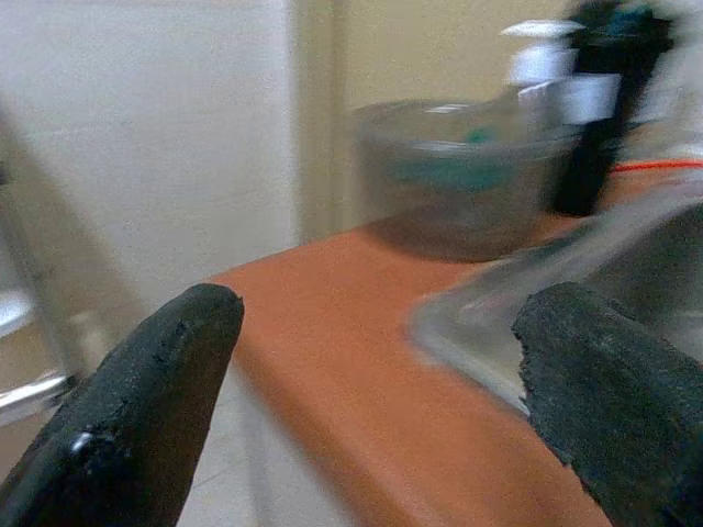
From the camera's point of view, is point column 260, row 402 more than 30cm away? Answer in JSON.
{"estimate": false}

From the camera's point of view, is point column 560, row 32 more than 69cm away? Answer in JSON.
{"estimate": false}

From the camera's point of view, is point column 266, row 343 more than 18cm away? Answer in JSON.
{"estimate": true}

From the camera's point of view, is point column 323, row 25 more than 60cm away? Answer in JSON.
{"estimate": true}

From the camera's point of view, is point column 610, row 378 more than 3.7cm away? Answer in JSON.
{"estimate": true}

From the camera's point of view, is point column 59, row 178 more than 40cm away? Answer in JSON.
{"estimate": true}

